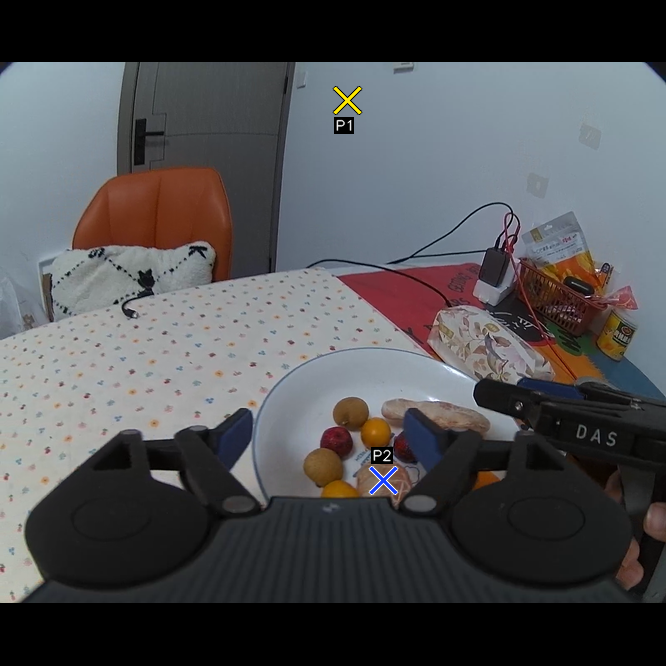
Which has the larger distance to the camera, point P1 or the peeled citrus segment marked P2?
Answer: point P1
